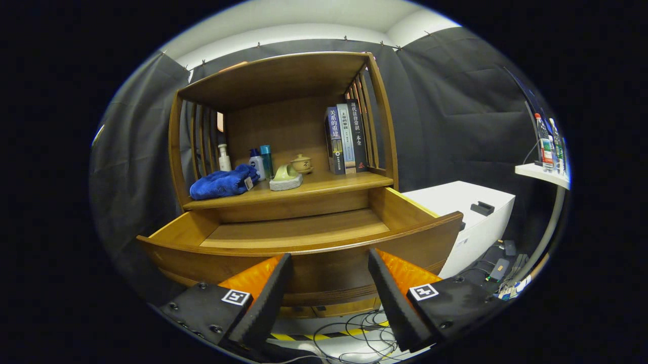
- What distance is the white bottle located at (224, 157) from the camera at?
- About 52.7 centimetres.
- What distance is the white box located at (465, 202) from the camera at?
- About 43.4 centimetres.
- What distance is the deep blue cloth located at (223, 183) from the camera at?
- About 35.0 centimetres.
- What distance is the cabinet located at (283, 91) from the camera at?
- About 49.3 centimetres.
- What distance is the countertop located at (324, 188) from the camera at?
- About 34.2 centimetres.
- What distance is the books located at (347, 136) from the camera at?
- About 48.2 centimetres.
